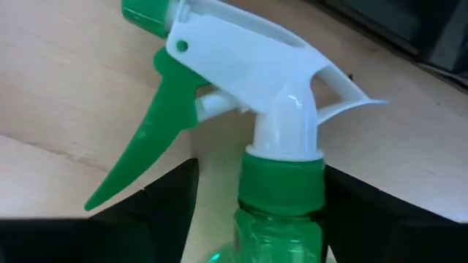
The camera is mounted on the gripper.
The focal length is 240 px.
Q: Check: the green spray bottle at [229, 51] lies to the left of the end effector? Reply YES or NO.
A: YES.
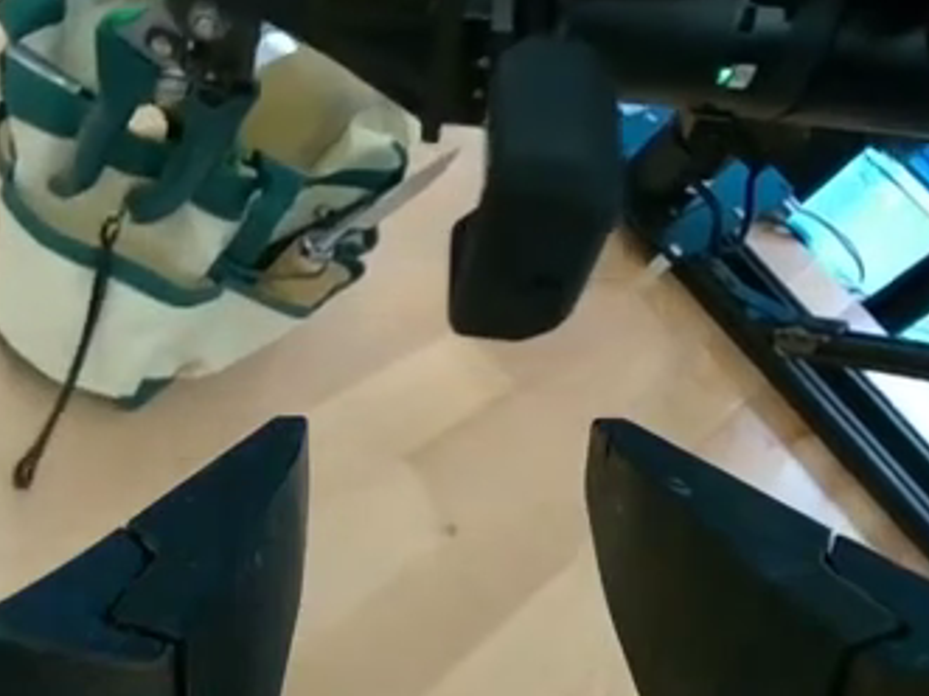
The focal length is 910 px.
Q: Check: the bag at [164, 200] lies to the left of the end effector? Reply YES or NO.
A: YES.
